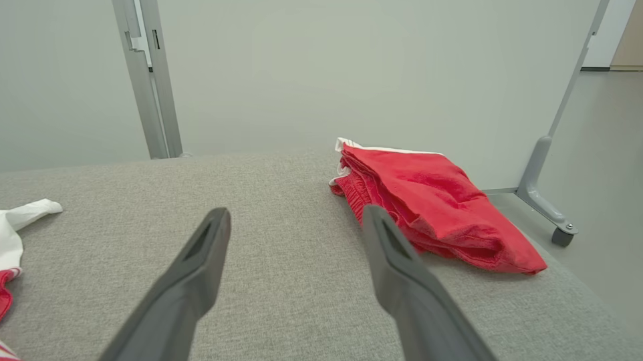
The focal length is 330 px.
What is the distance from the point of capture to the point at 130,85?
633mm

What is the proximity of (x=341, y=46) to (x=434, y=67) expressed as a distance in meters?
0.229

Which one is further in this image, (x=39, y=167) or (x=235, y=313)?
(x=39, y=167)

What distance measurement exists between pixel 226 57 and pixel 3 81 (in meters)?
0.436

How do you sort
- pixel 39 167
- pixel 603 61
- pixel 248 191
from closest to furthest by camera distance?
pixel 248 191 < pixel 39 167 < pixel 603 61

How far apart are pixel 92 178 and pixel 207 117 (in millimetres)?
374

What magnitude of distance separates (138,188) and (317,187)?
205 millimetres

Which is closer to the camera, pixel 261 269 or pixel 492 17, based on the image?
pixel 261 269

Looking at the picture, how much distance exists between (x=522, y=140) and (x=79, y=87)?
1.089 m

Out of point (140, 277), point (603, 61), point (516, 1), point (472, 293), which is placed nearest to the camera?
point (140, 277)

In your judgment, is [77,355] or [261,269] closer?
[77,355]

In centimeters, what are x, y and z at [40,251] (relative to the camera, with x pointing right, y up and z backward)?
(-23.8, -6.0, -24.9)

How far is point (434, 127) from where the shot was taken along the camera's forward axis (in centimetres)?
87.6

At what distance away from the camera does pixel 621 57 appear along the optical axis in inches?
129.06

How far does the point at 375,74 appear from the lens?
0.767 m

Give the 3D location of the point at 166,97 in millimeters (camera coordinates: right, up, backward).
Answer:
(-331, 178, -675)

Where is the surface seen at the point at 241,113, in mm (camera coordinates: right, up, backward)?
(-181, 151, -735)

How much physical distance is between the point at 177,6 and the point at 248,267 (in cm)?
56.9

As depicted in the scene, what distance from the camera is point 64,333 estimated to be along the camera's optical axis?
0.634 ft

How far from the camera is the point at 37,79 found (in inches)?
22.72

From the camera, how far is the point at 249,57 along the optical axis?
680 millimetres

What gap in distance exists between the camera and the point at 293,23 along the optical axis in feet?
2.204

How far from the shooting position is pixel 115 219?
29.7 cm
